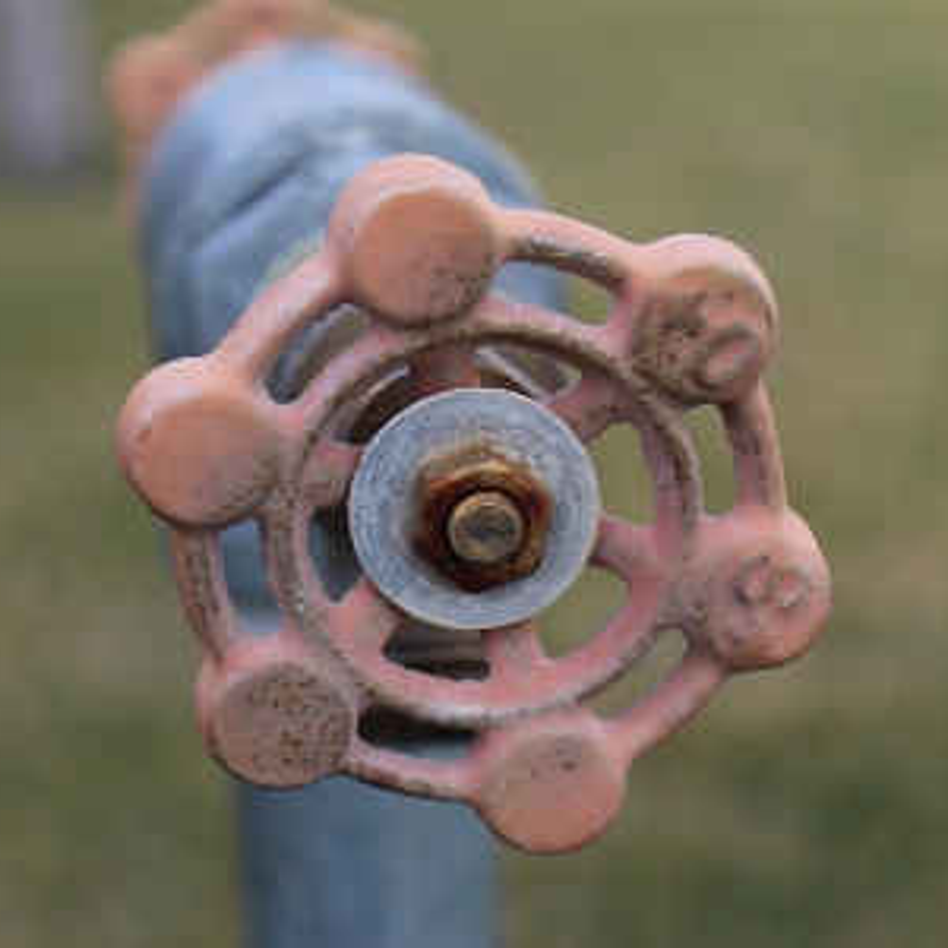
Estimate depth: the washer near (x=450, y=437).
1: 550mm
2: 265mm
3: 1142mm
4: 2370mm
2

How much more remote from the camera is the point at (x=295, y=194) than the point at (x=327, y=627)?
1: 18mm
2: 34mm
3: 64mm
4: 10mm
3

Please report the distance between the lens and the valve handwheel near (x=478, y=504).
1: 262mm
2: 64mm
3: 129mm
1

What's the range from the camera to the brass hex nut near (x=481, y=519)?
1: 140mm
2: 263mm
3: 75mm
2

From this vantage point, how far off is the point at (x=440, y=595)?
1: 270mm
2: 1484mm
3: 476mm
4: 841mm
1

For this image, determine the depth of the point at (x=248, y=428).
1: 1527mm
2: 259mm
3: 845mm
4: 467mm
2

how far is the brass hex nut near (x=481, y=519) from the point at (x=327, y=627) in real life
20mm

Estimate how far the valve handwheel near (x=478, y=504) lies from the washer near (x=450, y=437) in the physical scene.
8mm

